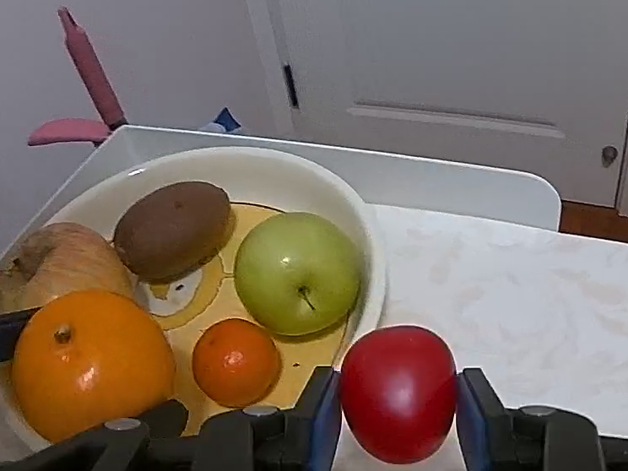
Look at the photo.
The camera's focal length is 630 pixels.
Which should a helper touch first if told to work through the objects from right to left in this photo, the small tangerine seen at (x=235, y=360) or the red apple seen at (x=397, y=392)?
the red apple
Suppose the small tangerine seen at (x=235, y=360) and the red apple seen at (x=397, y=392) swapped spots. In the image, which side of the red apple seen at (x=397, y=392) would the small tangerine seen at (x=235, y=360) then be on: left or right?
right
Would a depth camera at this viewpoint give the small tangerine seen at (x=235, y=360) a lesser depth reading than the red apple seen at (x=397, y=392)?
no
